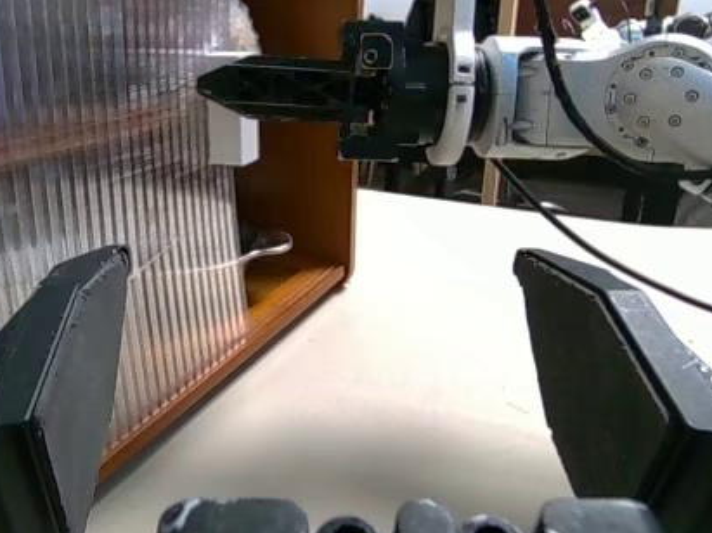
Query: Which one is farther, camera-wise: the spot at (78,296) or the spot at (555,64)?
Result: the spot at (555,64)
Query: Which is closer to the camera if you compare the spot at (475,442) and the spot at (686,440)?
Result: the spot at (686,440)
Query: If I'm looking through this camera, how far away is the spot at (513,42)?
Result: 33 centimetres
Query: Depth of the spot at (447,49) from the viewer?
Result: 31 centimetres
Query: How far back from the lens is the spot at (496,350)?
Result: 44 centimetres
Query: Give the 3D distance separating the spot at (513,42) and the spot at (496,350).
Result: 20 centimetres
